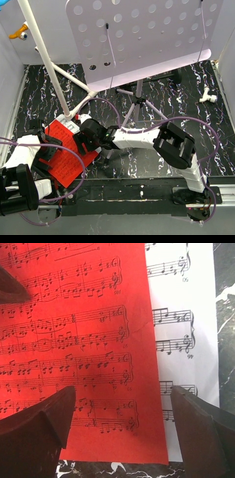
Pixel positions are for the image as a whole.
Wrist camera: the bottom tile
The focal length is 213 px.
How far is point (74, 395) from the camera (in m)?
0.146
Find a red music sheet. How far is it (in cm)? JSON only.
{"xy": [64, 341], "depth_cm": 17.5}
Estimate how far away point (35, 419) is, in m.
0.085
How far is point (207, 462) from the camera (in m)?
0.085
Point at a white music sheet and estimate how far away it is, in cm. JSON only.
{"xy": [184, 331], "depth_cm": 14.7}
